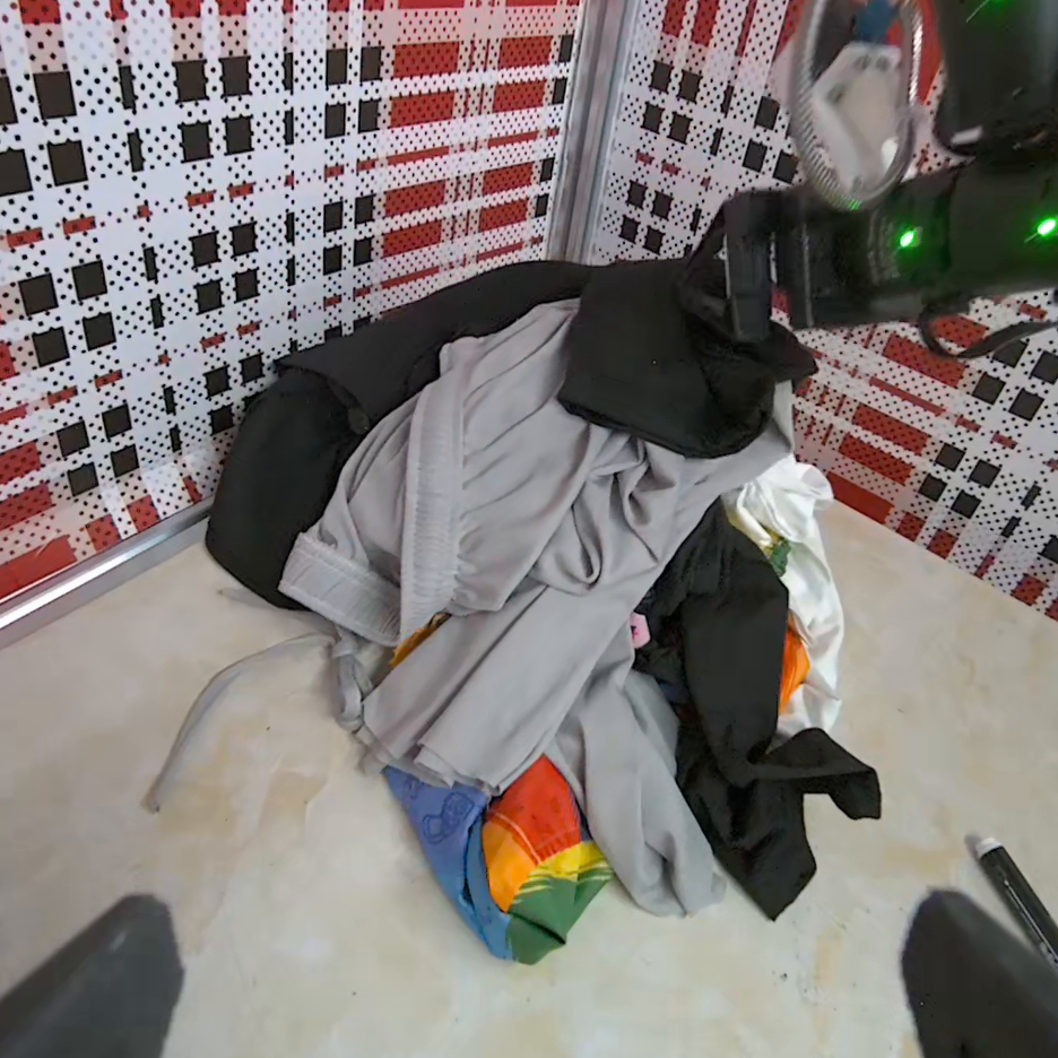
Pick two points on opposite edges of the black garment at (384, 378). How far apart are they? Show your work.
Physical size: about 26.3 cm
Endpoints: (220, 563), (475, 277)
Size in the image = sqrt((475 - 220)^2 + (563 - 277)^2) = 383 px
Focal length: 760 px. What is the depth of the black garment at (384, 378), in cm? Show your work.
Distance from the camera = focal length * physical size / size in the image = 760 * 26.3 / 383 = 52.2 cm
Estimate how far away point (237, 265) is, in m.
0.55
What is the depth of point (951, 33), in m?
0.29
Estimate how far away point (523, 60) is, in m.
0.66
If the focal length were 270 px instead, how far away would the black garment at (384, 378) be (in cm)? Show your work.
Distance from the camera = focal length * physical size / size in the image = 270 * 26.3 / 383 = 18.5 cm
